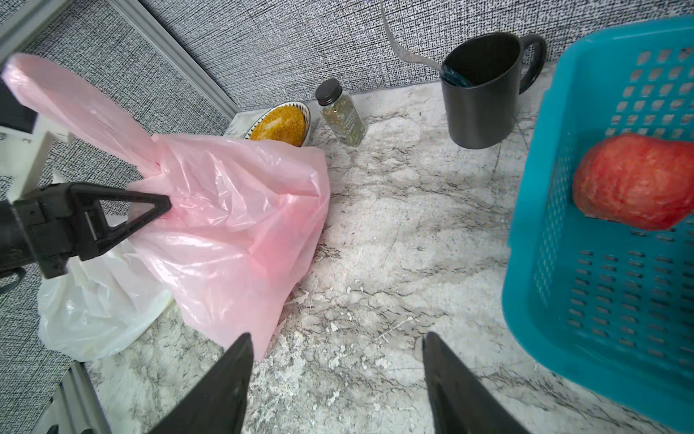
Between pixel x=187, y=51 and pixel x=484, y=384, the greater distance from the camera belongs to pixel x=187, y=51.
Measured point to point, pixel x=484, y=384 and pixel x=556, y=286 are 10.8 cm apart.
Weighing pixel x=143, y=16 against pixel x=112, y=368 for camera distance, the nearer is pixel x=112, y=368.
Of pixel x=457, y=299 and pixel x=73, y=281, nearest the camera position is pixel x=457, y=299.
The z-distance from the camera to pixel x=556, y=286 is 22.7 cm.
